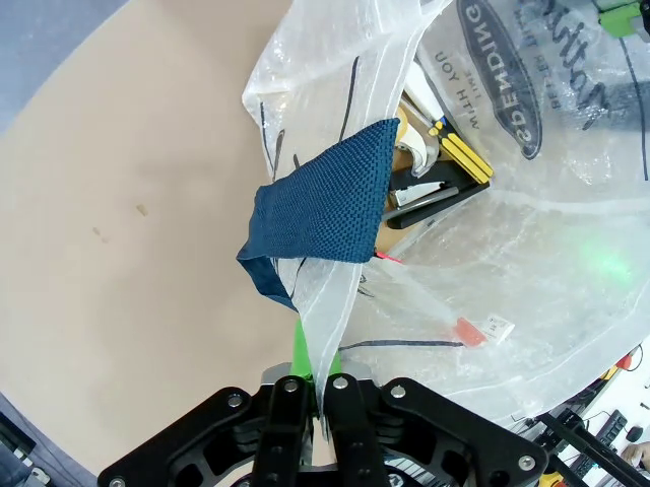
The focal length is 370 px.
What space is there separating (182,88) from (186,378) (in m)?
0.33

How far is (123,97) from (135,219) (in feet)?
0.42

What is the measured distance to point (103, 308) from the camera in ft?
1.19

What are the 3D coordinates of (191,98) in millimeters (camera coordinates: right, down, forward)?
(-133, -149, 331)

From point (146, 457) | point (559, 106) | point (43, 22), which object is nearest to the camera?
point (146, 457)

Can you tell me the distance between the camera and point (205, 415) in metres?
0.09

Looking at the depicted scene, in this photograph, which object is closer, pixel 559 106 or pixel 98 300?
pixel 559 106

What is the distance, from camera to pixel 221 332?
1.292 ft

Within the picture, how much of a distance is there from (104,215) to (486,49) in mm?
396

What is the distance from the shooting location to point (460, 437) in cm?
8.0

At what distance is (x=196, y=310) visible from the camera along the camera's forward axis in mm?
384

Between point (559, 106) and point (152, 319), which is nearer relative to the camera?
point (559, 106)

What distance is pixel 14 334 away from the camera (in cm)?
34.5

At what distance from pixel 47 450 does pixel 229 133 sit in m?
2.03

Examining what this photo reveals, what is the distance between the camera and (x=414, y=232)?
0.39 m

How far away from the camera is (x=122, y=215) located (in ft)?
1.13

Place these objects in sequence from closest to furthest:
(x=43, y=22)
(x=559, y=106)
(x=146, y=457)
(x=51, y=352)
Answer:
(x=146, y=457)
(x=559, y=106)
(x=43, y=22)
(x=51, y=352)

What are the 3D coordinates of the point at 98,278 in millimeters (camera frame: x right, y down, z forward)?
(-251, 33, 355)

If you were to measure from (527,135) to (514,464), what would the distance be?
0.29 meters

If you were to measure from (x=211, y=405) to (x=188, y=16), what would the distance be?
36.8 cm

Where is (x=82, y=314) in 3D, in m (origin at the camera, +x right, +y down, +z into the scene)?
(-0.281, 0.076, 0.360)

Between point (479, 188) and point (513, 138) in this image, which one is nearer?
point (513, 138)

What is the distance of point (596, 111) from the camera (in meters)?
0.21
